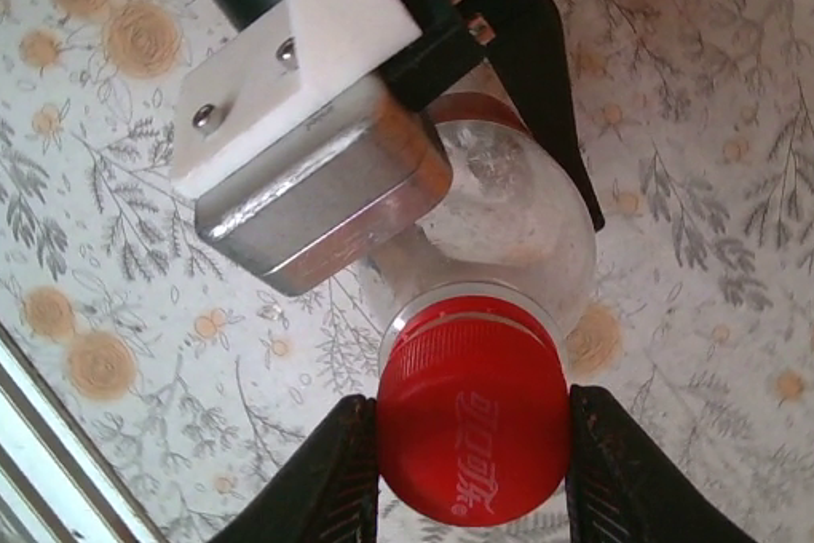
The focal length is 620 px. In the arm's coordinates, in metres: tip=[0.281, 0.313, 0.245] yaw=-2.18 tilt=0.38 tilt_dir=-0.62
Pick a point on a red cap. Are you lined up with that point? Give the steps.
Red cap: pixel (474, 439)
Spot straight below the gripper: (470, 421)
Error right in the picture ≈ 0.001 m
Error up in the picture ≈ -0.001 m
Picture right, in the arm's axes = (cos(yaw), sin(yaw)) = (cos(-2.18), sin(-2.18)) = (-0.572, -0.820)
Picture up, in the arm's axes = (-sin(yaw), cos(yaw)) = (0.820, -0.572)
Move = error right × picture right + error up × picture up = 0.001 × (-0.572, -0.820) + (-0.001) × (0.820, -0.572) = (-0.001, 0.000) m
New position = tip + move = (0.281, 0.313) + (-0.001, 0.000) = (0.280, 0.313) m
Length of the move = √((-0.001)² + 0.000²) = 0.001 m
Lined up (within 0.02 m)? 0.001 < 0.02, so yes
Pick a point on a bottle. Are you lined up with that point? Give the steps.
Bottle: pixel (478, 294)
Spot straight below the gripper: (470, 421)
Error right in the picture ≈ 0.001 m
Error up in the picture ≈ 0.016 m
Picture right, in the arm's axes = (cos(yaw), sin(yaw)) = (cos(-2.18), sin(-2.18)) = (-0.572, -0.820)
Picture up, in the arm's axes = (-sin(yaw), cos(yaw)) = (0.820, -0.572)
Move = error right × picture right + error up × picture up = 0.001 × (-0.572, -0.820) + 0.016 × (0.820, -0.572) = (0.013, -0.010) m
New position = tip + move = (0.281, 0.313) + (0.013, -0.010) = (0.294, 0.303) m
Length of the move = √(0.013² + (-0.010)²) = 0.016 m
Lined up (within 0.02 m)? 0.016 < 0.02, so yes
